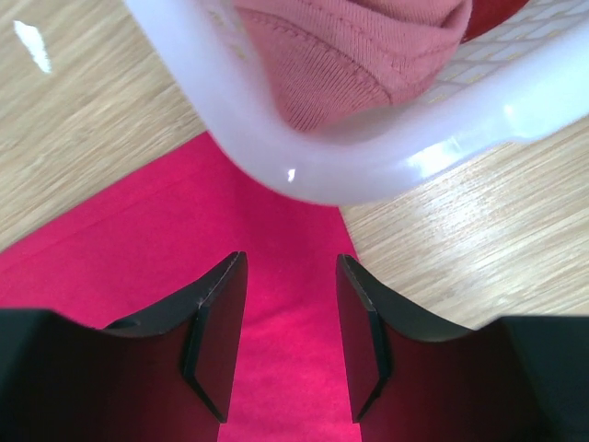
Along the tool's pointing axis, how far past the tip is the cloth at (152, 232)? 4.6 cm.
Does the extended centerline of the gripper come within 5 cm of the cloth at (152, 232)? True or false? False.
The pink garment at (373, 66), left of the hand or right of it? Right.
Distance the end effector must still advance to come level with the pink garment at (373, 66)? 1.0 cm.
